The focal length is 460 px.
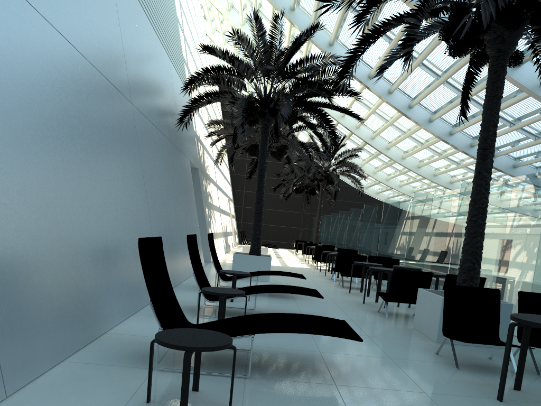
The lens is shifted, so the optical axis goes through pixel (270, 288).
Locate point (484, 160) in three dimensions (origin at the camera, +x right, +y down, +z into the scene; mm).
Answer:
(3079, -1843, 6621)

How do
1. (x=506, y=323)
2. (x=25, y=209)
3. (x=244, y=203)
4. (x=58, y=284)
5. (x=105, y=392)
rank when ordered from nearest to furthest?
(x=105, y=392) < (x=25, y=209) < (x=58, y=284) < (x=506, y=323) < (x=244, y=203)

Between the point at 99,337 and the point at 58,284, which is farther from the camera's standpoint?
the point at 99,337

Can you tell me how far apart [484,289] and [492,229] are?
3.46 metres

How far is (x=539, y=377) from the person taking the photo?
5.12m

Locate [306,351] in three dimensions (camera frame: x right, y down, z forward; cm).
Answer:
(41, 72, 524)

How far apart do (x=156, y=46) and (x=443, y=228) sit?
7978 millimetres

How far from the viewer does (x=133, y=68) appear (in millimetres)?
8194

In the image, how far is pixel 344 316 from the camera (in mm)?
7862

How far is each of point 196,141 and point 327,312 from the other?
10676 millimetres

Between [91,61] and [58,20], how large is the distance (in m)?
0.92

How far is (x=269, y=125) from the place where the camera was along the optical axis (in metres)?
12.0

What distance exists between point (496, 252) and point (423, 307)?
2426 mm

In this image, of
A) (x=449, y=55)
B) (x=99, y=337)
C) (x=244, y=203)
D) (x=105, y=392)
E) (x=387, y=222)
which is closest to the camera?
(x=105, y=392)

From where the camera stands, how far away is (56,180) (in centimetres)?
442

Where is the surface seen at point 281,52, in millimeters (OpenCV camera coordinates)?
(259, -5656, 11013)

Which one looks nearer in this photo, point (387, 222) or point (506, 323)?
point (506, 323)

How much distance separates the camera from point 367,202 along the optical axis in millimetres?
36730

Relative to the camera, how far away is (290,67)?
38.2 feet

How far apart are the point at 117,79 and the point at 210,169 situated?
13.5 meters

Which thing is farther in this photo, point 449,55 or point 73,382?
point 449,55

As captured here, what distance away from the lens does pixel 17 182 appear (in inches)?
145

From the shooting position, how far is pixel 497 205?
334 inches
